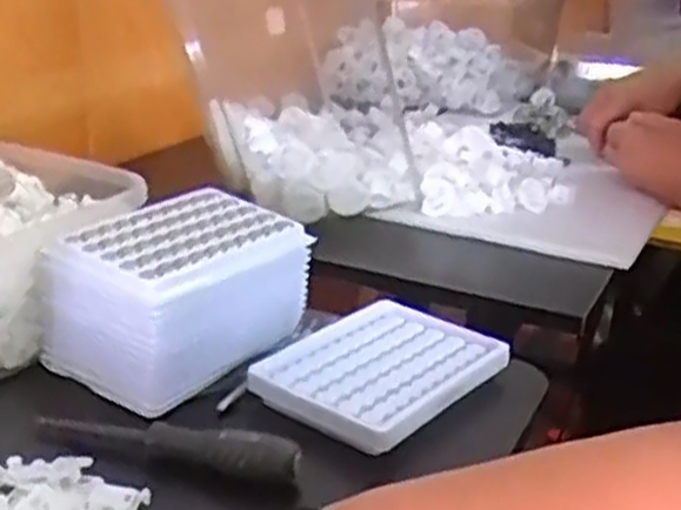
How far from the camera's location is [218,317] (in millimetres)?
499

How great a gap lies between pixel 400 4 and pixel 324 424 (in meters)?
0.956

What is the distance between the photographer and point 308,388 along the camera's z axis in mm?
511

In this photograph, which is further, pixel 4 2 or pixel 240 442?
pixel 4 2

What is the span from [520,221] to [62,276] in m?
0.427

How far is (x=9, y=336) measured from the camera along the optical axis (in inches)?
20.97

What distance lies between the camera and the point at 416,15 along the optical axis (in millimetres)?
1289

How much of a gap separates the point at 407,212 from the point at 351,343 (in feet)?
0.769

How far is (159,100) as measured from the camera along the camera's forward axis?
0.946 metres

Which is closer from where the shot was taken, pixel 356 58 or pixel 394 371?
pixel 394 371

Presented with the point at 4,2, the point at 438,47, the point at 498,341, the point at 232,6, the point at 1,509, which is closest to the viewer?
the point at 1,509

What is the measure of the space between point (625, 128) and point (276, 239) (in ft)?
1.515

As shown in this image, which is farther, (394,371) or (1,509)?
(394,371)

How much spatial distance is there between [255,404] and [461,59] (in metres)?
0.702

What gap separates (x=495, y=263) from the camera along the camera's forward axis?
2.464ft

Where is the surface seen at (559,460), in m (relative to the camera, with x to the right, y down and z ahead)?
(0.076, 0.071, 0.315)

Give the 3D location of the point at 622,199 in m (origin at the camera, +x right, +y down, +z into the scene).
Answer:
(0.276, -0.055, 0.889)

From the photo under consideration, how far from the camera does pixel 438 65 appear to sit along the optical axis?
1.105 meters

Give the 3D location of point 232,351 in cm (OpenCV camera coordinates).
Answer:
(-6.2, 5.5, 52.6)

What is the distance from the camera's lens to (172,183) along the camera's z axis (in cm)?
99.2

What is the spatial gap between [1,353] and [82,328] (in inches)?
2.22

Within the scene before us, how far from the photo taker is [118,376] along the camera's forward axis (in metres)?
0.509

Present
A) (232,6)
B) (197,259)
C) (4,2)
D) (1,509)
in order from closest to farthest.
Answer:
(1,509), (197,259), (4,2), (232,6)
